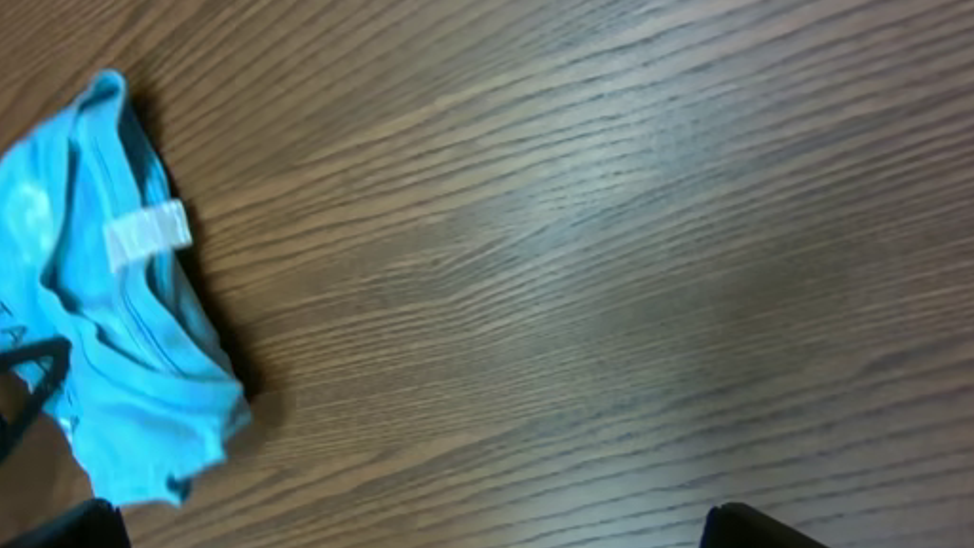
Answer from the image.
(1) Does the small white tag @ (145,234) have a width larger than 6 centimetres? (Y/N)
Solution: N
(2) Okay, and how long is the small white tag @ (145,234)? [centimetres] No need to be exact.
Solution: roughly 4 centimetres
